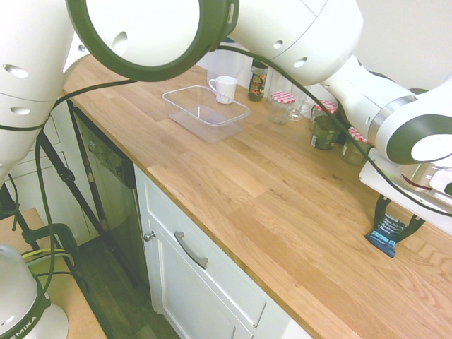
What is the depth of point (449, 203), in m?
0.45
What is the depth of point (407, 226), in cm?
53.9
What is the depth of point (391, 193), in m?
0.54
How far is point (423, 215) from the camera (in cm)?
49.9
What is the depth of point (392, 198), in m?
0.54
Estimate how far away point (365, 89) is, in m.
0.45
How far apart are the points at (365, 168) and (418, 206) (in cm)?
11.5
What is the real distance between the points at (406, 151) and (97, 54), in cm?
39.3
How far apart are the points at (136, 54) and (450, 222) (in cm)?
55.0
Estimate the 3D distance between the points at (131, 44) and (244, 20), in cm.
11.7
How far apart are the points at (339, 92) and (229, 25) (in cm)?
29.1
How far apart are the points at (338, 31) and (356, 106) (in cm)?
22.7
